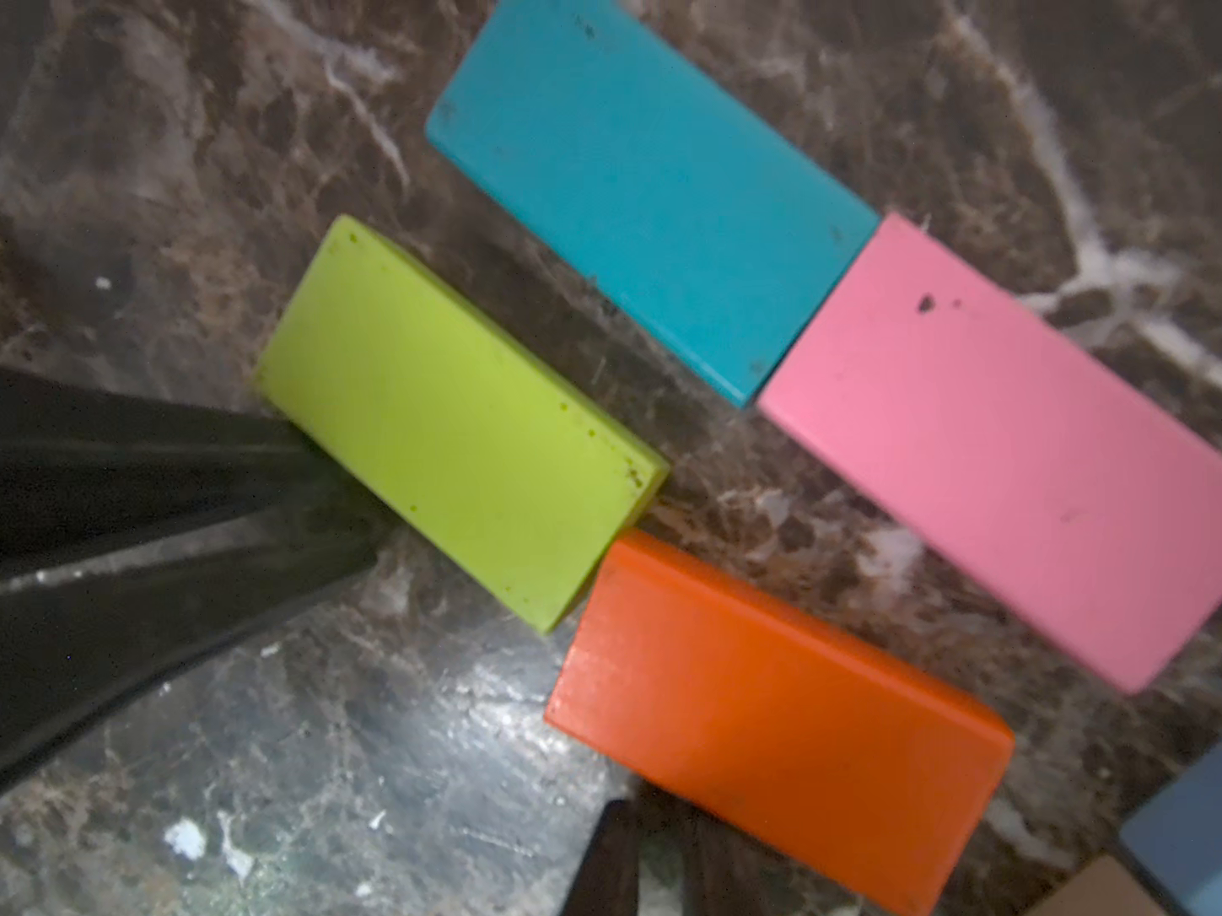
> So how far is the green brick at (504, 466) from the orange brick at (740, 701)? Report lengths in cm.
About 5 cm
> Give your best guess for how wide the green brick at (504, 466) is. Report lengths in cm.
About 3 cm
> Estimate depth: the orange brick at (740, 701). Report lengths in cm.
About 8 cm
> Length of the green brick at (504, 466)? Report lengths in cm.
About 6 cm
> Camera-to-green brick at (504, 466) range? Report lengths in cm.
About 8 cm
